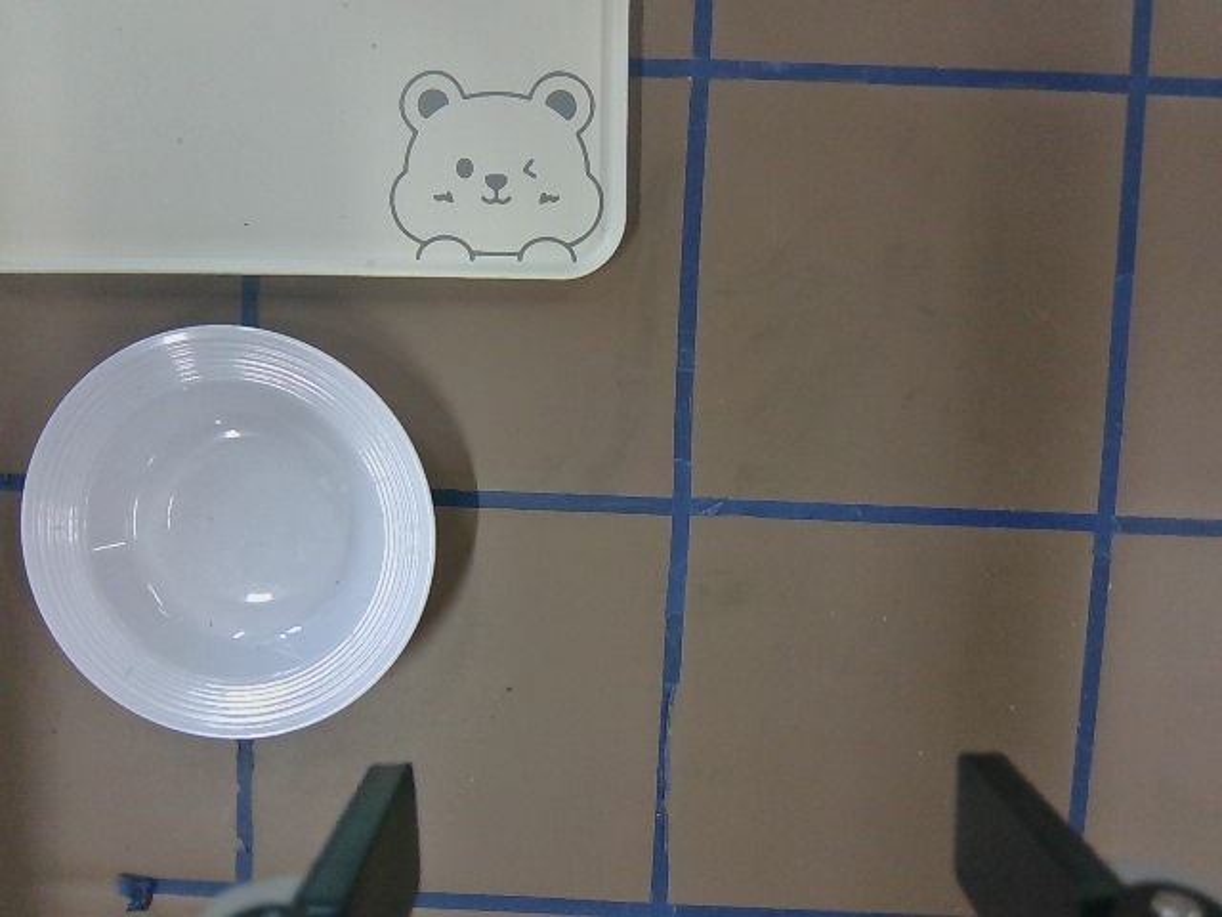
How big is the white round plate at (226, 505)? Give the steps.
Real size ≈ 22.1 cm
Edge pixels: (23, 532), (434, 532)
Size in pixels = 434 − 23 = 411 px
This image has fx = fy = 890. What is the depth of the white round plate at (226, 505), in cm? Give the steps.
Distance = focal length × real size ÷ size in pixels = 890 × 22.1 ÷ 411 = 47.9 cm
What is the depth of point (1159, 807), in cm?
51.0
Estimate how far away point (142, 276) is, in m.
0.494
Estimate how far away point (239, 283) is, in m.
0.494
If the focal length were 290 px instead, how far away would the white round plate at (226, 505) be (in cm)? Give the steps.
Distance = focal length × real size ÷ size in pixels = 290 × 22.1 ÷ 411 = 15.6 cm
